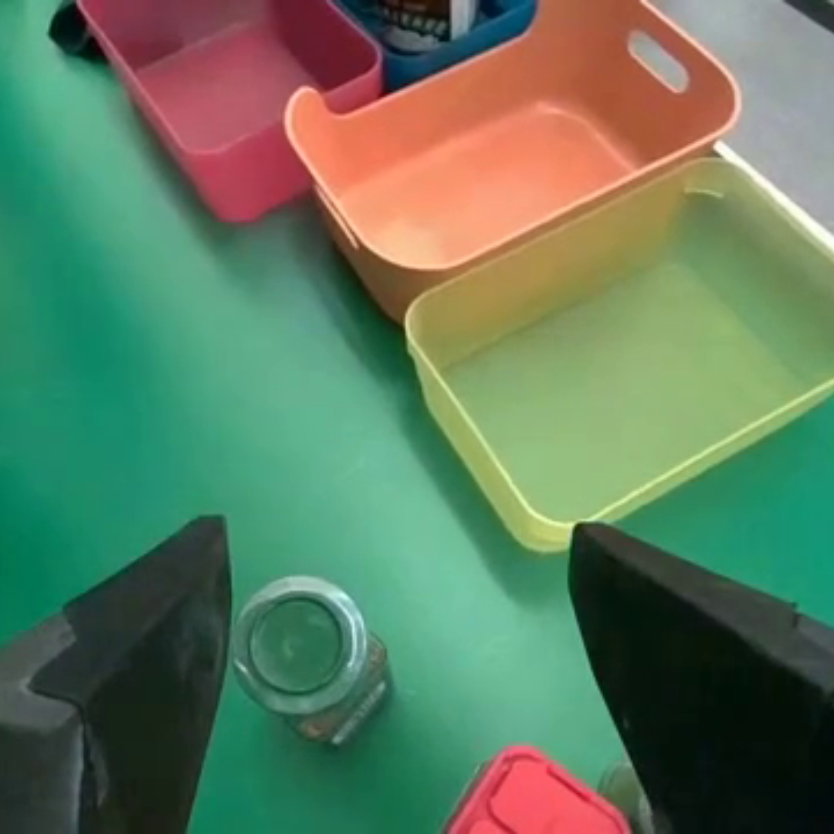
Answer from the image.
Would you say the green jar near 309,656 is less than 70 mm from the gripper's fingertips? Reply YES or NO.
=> NO
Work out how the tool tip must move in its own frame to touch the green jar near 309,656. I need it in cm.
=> left: 1.9, down: 9.8, forward: 10.2
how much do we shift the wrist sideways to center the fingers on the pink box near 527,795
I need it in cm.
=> right: 5.0
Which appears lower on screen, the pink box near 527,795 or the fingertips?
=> the pink box near 527,795
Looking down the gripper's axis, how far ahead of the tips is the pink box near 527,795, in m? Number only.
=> 0.086
